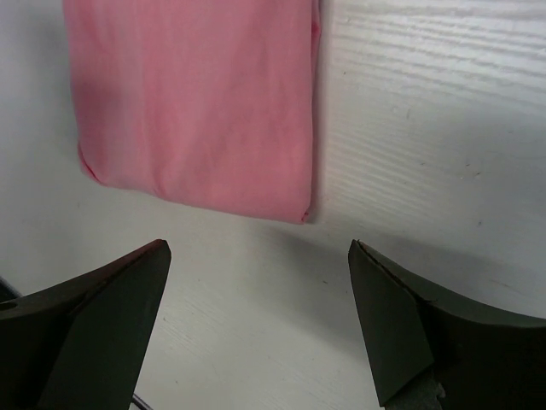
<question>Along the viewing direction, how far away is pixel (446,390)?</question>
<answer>7 cm</answer>
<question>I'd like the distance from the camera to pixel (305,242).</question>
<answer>21 cm</answer>
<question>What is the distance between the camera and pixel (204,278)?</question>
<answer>26 cm</answer>
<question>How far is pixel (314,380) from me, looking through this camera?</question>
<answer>23 cm</answer>
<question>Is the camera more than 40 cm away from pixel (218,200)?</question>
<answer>No</answer>
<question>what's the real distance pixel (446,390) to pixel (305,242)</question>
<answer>14 cm</answer>
